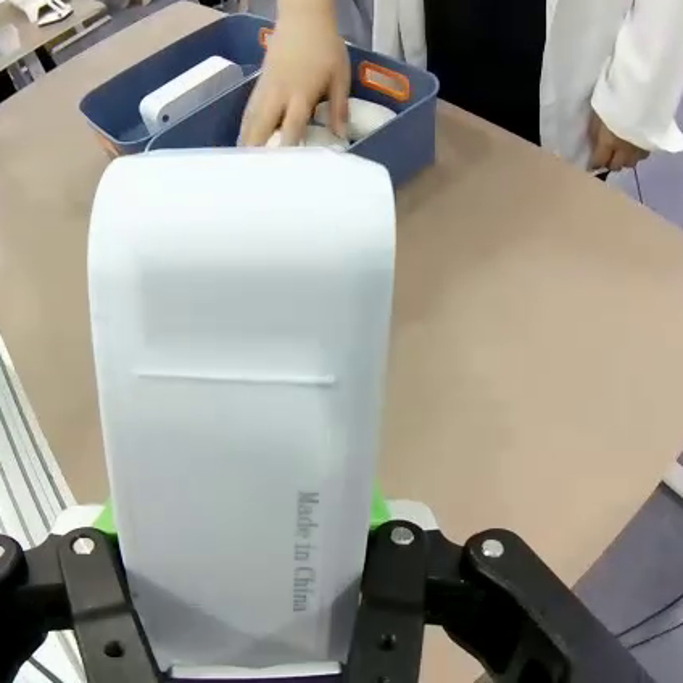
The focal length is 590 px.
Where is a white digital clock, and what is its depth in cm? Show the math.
Pixel: (242, 392)
Edges: (100, 409), (379, 409)
Size in pixels = 379 - 100 = 279 px
Real size ≈ 4.4 cm
Depth = focal length × real size / size in pixels = 590 × 4.4 / 279 = 9.3 cm
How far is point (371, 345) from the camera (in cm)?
8.7
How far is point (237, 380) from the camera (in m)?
0.09
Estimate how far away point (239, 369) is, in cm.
8.7
